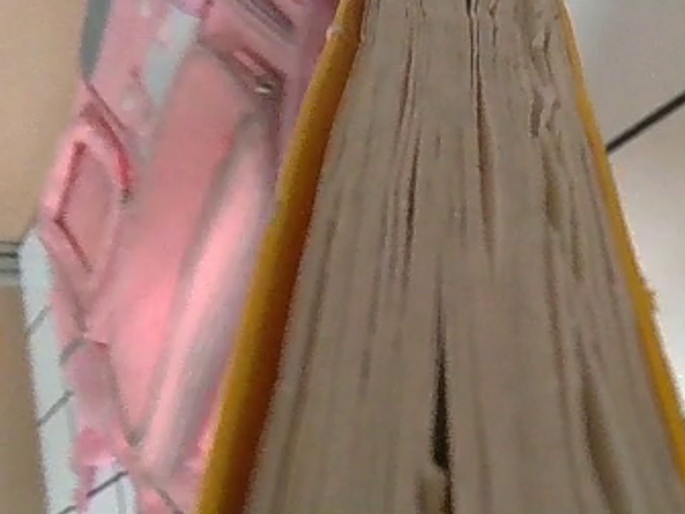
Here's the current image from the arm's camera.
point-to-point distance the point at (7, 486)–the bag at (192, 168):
23.9 inches
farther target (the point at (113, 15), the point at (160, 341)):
the point at (113, 15)
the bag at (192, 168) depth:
16.8 inches
